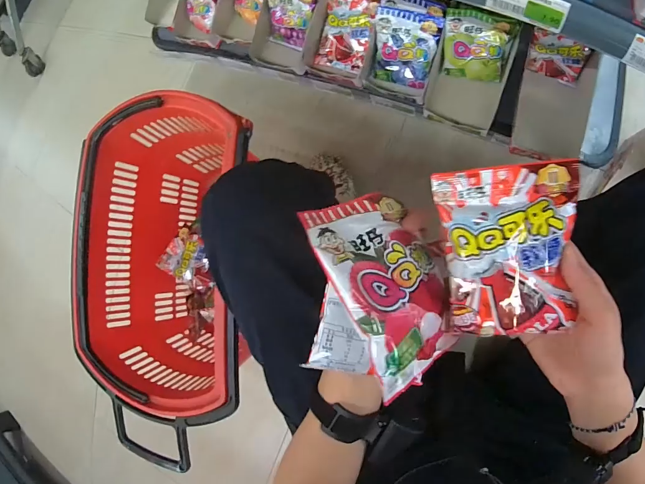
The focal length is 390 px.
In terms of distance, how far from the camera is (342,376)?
340 millimetres

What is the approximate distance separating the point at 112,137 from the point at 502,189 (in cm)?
59.1

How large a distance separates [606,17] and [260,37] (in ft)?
1.861

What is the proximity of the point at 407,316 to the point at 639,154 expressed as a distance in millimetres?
616

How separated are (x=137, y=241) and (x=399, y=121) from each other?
57.8 centimetres

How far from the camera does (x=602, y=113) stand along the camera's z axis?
0.481 meters

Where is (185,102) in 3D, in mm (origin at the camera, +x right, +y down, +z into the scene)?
(-201, -192, 500)

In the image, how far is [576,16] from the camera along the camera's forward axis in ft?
0.835

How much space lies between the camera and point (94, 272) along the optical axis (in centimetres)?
56.7

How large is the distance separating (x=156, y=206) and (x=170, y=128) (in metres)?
0.172

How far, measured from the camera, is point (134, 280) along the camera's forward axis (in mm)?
656

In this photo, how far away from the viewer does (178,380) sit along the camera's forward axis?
57.4cm

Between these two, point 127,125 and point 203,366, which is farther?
point 203,366

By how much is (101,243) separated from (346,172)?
0.485 meters

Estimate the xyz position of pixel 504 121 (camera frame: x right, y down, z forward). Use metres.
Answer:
(0.277, -0.181, 0.517)

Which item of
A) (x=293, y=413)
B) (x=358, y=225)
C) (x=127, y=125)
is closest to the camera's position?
(x=358, y=225)

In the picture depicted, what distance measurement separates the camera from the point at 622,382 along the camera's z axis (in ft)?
0.690

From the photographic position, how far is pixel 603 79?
0.471m

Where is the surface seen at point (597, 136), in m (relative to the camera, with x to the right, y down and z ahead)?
(0.441, -0.159, 0.484)

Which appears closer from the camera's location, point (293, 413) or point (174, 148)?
point (293, 413)

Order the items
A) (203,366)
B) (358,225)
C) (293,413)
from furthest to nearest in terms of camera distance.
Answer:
1. (203,366)
2. (293,413)
3. (358,225)

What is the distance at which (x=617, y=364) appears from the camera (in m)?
0.207
